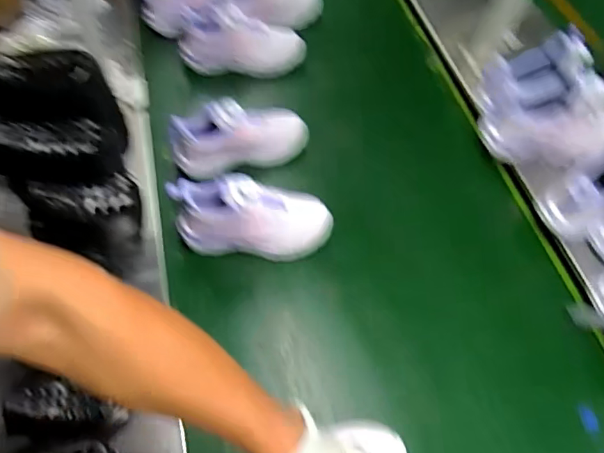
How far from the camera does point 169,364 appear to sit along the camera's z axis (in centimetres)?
33.5

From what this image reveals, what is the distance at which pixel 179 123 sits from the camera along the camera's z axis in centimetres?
76.2

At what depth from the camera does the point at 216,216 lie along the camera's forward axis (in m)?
0.699

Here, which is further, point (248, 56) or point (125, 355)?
point (248, 56)

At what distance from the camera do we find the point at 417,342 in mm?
785

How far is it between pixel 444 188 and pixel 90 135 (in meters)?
0.603

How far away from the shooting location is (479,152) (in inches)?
36.26

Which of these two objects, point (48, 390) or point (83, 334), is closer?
point (83, 334)

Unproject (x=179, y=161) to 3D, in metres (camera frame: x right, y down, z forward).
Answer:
(-0.201, -0.106, 0.812)

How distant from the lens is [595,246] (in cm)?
76.8

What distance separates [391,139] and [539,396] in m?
0.496

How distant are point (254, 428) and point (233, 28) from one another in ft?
2.593

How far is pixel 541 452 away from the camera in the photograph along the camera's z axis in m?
0.727

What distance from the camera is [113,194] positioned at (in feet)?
2.063

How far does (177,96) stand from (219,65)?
0.101m

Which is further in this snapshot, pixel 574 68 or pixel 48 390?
pixel 574 68

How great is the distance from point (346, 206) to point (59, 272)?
0.709 m

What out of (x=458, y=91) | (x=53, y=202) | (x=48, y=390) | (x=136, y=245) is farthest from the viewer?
(x=458, y=91)

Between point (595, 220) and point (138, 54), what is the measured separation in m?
0.865

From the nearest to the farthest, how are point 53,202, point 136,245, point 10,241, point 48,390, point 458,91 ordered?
point 10,241 < point 48,390 < point 53,202 < point 136,245 < point 458,91

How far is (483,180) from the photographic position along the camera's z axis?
90.2cm

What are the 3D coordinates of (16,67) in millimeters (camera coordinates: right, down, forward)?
(-364, -202, 619)

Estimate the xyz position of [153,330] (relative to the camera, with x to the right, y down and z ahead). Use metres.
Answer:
(-0.102, 0.071, 0.332)
